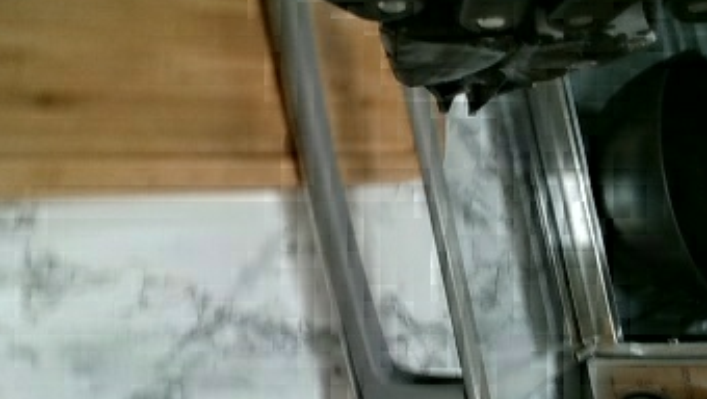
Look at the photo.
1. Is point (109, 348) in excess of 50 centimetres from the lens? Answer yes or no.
No
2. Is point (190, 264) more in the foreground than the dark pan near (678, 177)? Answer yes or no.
Yes
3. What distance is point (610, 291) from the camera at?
About 40 centimetres
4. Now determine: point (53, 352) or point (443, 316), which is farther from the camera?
Point (443, 316)
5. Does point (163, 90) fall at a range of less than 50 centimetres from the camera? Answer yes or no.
Yes
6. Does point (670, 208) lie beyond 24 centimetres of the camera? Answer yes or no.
Yes
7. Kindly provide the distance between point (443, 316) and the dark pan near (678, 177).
About 22 centimetres
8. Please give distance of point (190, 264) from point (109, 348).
About 5 centimetres
